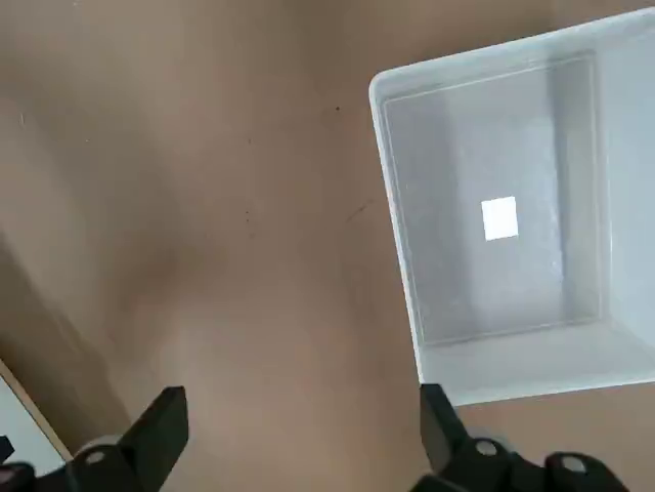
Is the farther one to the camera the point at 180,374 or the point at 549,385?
the point at 180,374

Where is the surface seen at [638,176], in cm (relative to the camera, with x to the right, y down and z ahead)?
(29.1, -6.7, 37.0)

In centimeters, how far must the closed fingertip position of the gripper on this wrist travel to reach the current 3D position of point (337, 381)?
37.9

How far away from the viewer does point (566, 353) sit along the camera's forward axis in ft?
1.400

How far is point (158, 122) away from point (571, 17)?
0.439 m

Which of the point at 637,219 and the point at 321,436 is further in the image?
the point at 321,436

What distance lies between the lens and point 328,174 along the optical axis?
1.452 ft

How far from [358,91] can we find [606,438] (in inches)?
20.71

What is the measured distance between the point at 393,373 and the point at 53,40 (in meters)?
0.548

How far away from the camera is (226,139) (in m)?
0.442

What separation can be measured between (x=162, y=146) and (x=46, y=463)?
19.90 inches

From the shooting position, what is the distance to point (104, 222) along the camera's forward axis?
18.98 inches

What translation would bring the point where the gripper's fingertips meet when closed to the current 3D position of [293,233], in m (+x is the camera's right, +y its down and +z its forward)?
(-0.033, -0.072, 0.309)

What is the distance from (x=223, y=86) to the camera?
42.7 centimetres

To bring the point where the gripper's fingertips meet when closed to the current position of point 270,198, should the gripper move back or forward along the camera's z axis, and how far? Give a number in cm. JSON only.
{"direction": "forward", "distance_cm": 30.0}

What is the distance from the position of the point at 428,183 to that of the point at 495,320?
7.24 inches

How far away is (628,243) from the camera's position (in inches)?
15.76

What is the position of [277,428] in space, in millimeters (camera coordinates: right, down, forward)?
(-70, 249, 543)

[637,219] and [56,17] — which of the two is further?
[56,17]

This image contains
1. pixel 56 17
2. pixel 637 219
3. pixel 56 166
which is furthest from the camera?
pixel 56 166

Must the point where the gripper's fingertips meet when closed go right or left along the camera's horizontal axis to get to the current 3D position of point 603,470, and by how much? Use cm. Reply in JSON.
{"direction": "right", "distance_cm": 7.0}

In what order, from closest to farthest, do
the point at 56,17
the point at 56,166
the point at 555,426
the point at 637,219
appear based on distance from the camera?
the point at 637,219, the point at 56,17, the point at 56,166, the point at 555,426

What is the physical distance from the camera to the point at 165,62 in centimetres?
42.5

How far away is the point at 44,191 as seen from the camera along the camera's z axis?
47.7 centimetres

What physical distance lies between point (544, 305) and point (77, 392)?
632 mm

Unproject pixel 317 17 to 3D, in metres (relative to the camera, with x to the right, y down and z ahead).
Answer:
(-0.011, -0.234, 0.400)

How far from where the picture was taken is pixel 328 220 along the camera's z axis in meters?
0.457
